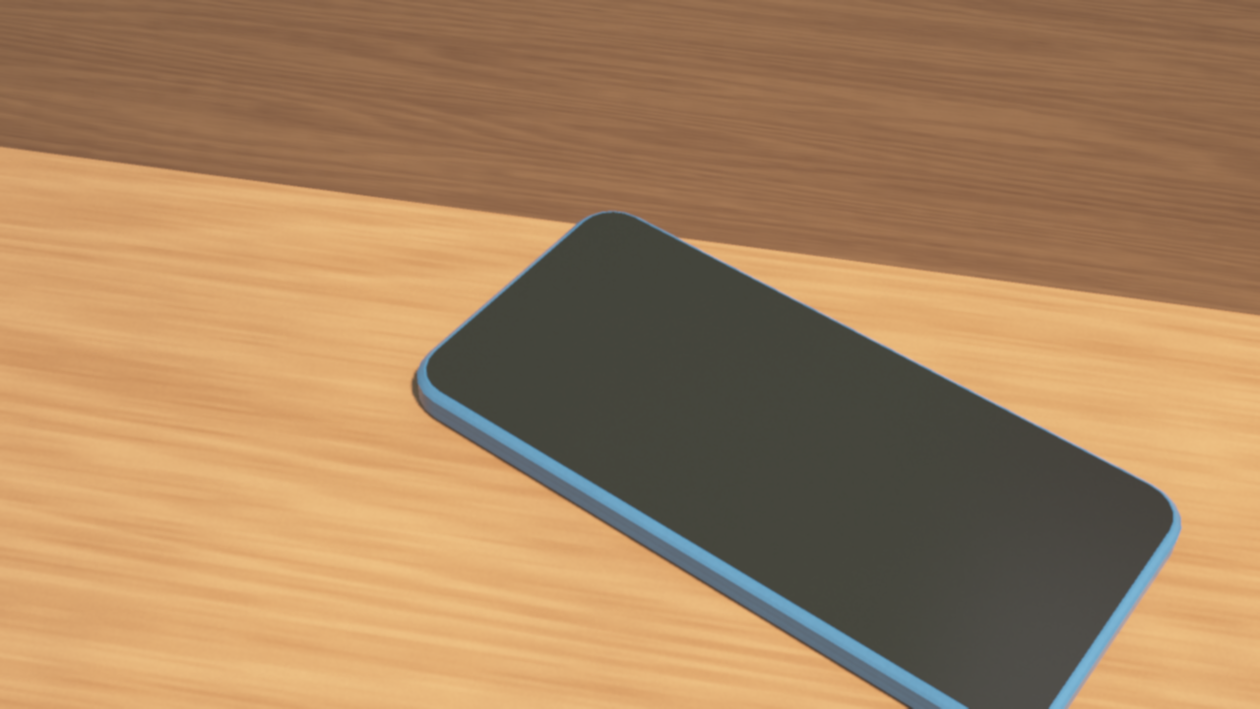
Prompt: Who's farther from the camera here, point (537, 207) or point (562, 400)? Answer in a sentence.
Response: The more distant is point (537, 207).

Prompt: how far away is the phone at (806, 469) from the camera in this shot
Tell me briefly.
Response: 36.7 centimeters or so.

Prompt: Along the viewing direction, how far away is point (774, 459)? Tell me briefly.
Response: 36.9 centimeters or so.

Prompt: For this photo, is point (225, 377) or point (536, 204) closer to the camera? Tell me briefly.
Response: Should be point (225, 377).

Prompt: Is point (847, 702) set back farther from the camera than point (616, 318)? Reply YES or NO.
Response: NO

Prompt: Now find how far the phone at (806, 469) is from point (225, 377). Answer in a sentence.
Response: I get 12.8 centimeters.

Prompt: How far off is point (774, 459) from point (616, 318)? Answer in a sentence.
Response: That's roughly 5.1 centimeters.

Prompt: What is the distance between point (847, 702) and point (536, 204), measured point to point? Tell me briefly.
Response: Best guess: 119.3 centimeters.

